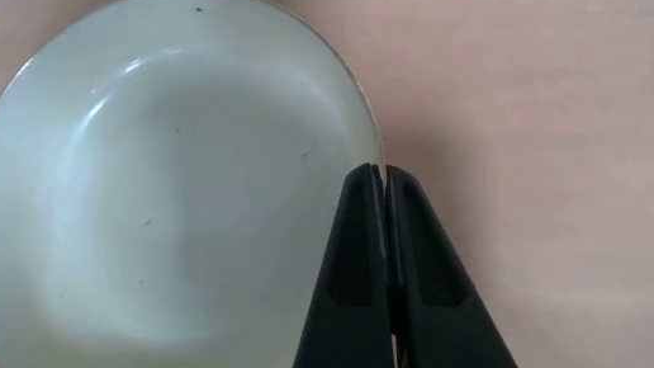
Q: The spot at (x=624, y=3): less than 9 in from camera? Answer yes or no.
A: yes
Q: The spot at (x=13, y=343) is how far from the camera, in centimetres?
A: 16.7
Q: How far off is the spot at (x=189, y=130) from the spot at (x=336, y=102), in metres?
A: 0.067
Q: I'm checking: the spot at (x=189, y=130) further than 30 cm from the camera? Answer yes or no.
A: no
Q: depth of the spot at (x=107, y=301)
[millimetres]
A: 181
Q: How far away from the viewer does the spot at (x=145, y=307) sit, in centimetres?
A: 17.9
